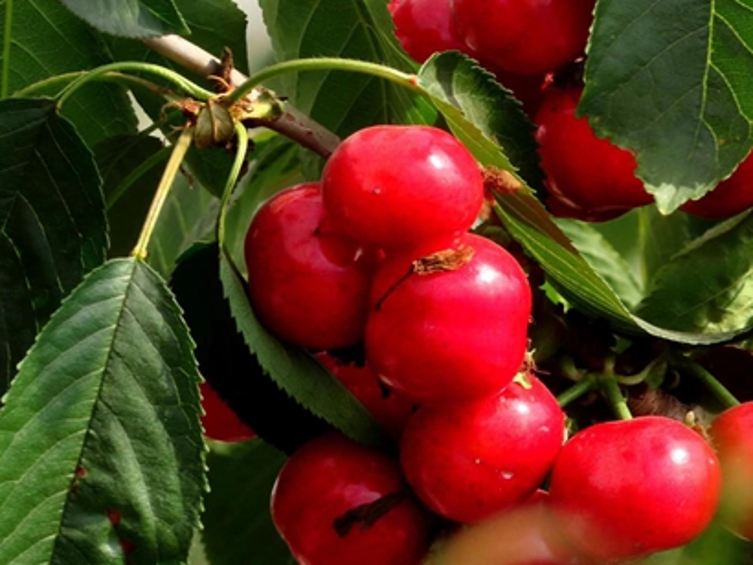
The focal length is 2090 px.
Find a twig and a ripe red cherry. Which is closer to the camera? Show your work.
Twig: at (212, 66), depth ≈ 31.0 cm
Ripe red cherry: at (450, 325), depth ≈ 27.7 cm
Depths: 27.7 < 31.0
Closer to the camera: ripe red cherry
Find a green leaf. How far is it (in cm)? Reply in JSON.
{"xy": [236, 356], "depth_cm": 30.4}
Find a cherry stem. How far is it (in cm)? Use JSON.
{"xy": [324, 66], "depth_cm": 29.7}
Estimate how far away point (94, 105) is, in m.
0.351
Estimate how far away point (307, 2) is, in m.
0.332
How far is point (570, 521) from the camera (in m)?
0.287
